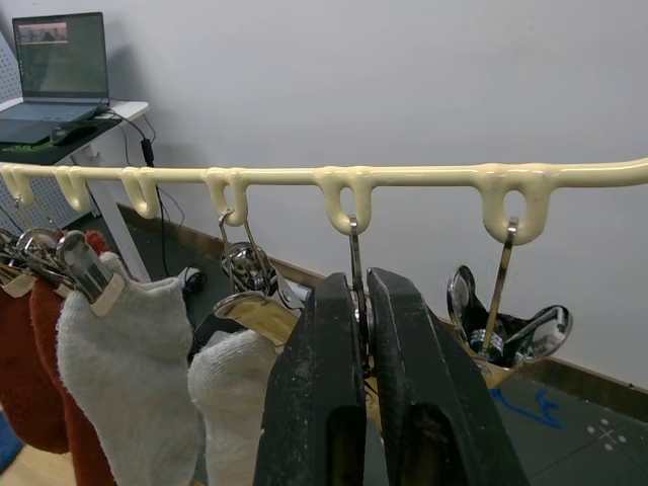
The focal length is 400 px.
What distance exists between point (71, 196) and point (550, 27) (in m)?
0.713

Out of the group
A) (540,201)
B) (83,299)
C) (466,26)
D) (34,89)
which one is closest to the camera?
(540,201)

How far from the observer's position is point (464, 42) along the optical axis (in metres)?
0.684

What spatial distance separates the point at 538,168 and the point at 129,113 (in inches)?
40.54

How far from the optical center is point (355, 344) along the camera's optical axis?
0.070 meters

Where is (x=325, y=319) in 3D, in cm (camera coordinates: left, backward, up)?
(0.0, -7.6, -1.5)

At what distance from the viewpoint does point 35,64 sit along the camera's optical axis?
1019mm

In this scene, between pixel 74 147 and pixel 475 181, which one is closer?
pixel 475 181

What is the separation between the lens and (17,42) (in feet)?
3.370

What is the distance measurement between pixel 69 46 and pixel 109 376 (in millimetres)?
1113

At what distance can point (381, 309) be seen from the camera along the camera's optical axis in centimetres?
8.2

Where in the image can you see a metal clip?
(354, 274)

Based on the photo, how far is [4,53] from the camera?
1152 millimetres

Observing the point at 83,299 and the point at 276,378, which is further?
the point at 83,299

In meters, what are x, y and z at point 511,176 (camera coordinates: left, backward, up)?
(-0.044, -0.092, 0.015)

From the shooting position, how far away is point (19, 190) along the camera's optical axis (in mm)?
183

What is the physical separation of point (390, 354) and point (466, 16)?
0.747 metres

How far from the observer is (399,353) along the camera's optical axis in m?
0.068
